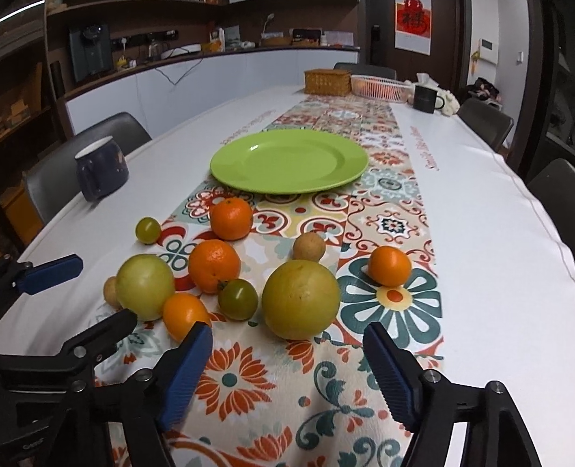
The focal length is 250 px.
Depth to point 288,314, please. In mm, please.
133 millimetres
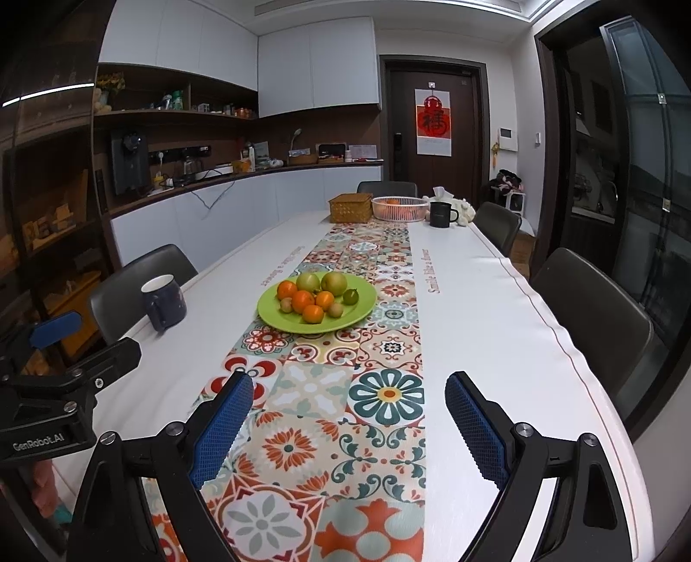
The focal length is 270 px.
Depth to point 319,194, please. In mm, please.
2046 millimetres
